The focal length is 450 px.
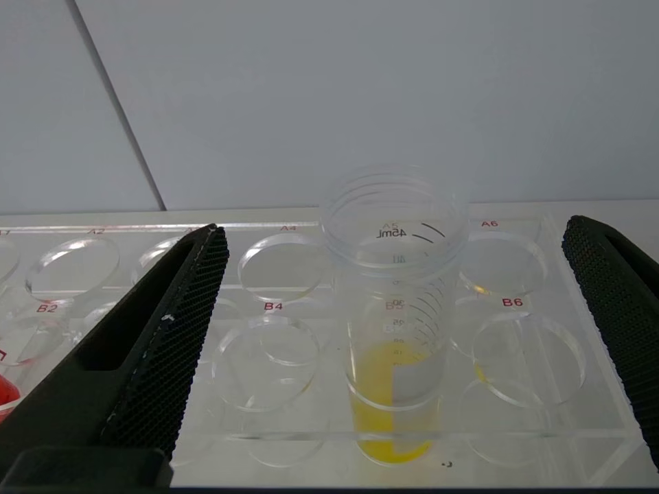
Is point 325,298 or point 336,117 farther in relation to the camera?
point 336,117

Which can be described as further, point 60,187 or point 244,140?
point 60,187

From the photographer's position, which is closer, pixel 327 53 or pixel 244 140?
pixel 327 53

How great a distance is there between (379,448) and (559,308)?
0.131 m

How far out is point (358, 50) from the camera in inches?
8.63

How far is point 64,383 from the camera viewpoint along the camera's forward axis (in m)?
0.076

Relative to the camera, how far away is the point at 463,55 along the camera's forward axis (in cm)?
21.7

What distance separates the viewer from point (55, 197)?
0.974 ft

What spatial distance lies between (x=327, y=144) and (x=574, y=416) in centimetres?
18.3

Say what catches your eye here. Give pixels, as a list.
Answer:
- yellow tube [393,328]

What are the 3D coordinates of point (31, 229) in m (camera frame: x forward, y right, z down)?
(0.296, -0.188, -0.011)

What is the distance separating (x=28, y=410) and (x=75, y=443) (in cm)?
1.2

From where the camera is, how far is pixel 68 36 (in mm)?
224

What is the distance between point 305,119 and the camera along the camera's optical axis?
24.7cm

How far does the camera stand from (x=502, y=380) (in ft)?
0.603

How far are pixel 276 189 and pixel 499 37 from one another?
149mm

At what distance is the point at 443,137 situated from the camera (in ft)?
0.819

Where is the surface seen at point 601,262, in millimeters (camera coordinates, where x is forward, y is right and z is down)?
(100, 64, 4)
